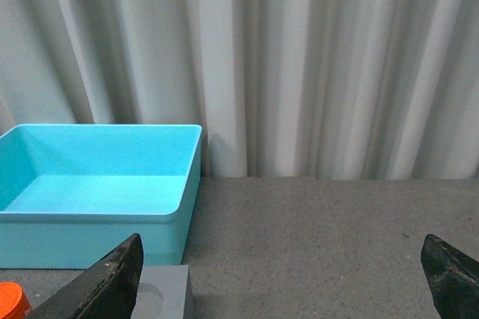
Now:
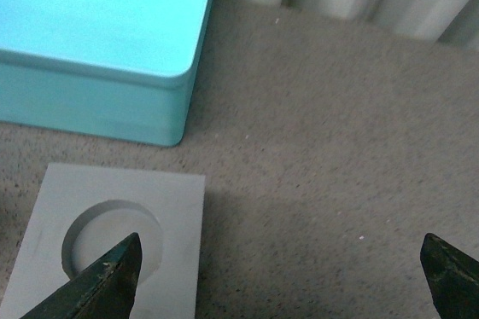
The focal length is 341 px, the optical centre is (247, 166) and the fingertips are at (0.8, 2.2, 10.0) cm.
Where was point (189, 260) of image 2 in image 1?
[178, 308]
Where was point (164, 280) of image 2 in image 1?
out of view
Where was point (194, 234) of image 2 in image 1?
[181, 294]
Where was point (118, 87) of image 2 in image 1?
[137, 226]
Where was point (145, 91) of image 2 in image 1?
[153, 227]
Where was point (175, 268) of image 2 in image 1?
[169, 314]
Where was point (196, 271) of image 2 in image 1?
[182, 315]
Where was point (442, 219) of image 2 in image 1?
[378, 292]
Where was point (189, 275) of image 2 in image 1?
[178, 316]
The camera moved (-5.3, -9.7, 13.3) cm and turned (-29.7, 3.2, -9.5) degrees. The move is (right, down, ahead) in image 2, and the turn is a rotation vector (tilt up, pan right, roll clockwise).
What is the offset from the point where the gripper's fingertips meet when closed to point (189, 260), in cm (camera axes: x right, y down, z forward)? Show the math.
Match in image 1: (178, 308)
Lens distortion: small
Corrected for the turn = (178, 308) rotated by (29.7, -3.2, 9.5) degrees = (156, 111)
Disparity in y = 111 - 260 = -149 px
Pixels from centre = 111 - 166 = -55 px
Depth = (focal length * move down - pixels from centre * move ahead) / disparity = (341 * (-9.7) - (-55) * 13.3) / (-149) = (-3307.7 - (-731.5)) / (-149) = -2576.2 / (-149) = 17.3 cm
Right of the camera = (x - centre x) * depth / focal length = (189 - 247) * 17.3 / 341 = -2.9 cm
Down from the camera = (y - centre y) * depth / focal length = (260 - 166) * 17.3 / 341 = 4.8 cm
From the fingertips = (right, down, depth) - fingertips = (-2.9, 4.8, 17.3) - (0.8, 2.2, 10.0) = (-3.7, 2.6, 7.3) cm
Between the fingers? no
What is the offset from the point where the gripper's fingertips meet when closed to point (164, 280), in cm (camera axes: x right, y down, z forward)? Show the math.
Match in image 1: out of view, so can't triangulate
Depth ~ 16.8 cm
Right of the camera = (x - centre x) * depth / focal length = (164 - 247) * 16.8 / 341 = -4.1 cm
Down from the camera = (y - centre y) * depth / focal length = (280 - 166) * 16.8 / 341 = 5.6 cm
From the fingertips = (right, down, depth) - fingertips = (-4.1, 5.6, 16.8) - (0.8, 2.2, 10.0) = (-4.9, 3.4, 6.8) cm
Between the fingers? no
